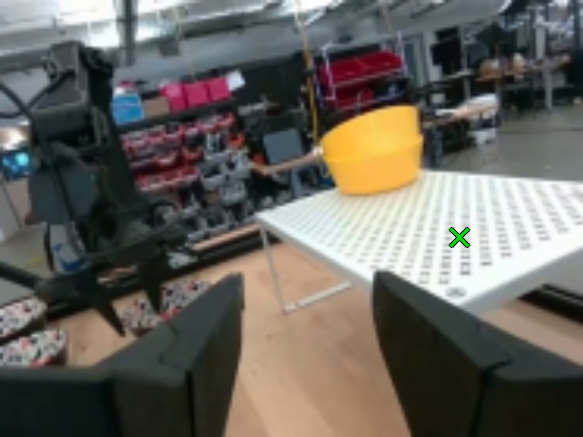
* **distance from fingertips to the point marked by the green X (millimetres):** 213
